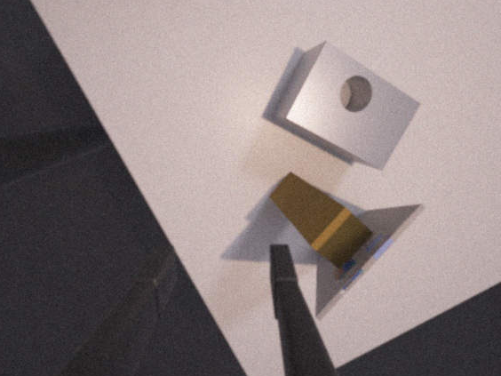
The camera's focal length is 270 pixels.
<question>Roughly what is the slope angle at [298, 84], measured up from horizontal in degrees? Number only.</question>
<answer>90</answer>
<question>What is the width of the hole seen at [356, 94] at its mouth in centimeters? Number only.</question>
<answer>3.6</answer>
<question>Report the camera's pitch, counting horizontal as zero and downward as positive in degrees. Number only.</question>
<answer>71</answer>
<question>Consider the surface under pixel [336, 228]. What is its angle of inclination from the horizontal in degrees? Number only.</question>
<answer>0</answer>
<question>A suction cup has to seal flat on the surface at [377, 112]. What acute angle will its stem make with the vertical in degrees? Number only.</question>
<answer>0</answer>
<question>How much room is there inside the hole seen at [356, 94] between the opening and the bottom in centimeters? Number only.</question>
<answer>3.8</answer>
